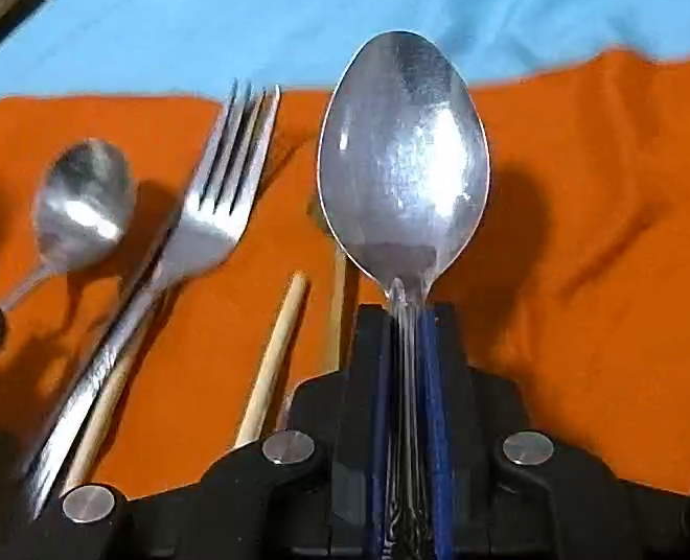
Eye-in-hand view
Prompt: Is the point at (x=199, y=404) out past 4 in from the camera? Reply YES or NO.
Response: YES

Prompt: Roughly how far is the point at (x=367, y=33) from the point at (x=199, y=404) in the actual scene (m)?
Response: I'd say 0.146 m.

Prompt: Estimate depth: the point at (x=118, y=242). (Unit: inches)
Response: Close to 8.7 in.

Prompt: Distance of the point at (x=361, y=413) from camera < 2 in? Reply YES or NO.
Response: NO

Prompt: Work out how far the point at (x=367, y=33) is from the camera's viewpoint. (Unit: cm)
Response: Somewhere near 22.7 cm.

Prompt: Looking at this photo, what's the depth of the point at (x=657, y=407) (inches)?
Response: Estimated at 4.8 in.

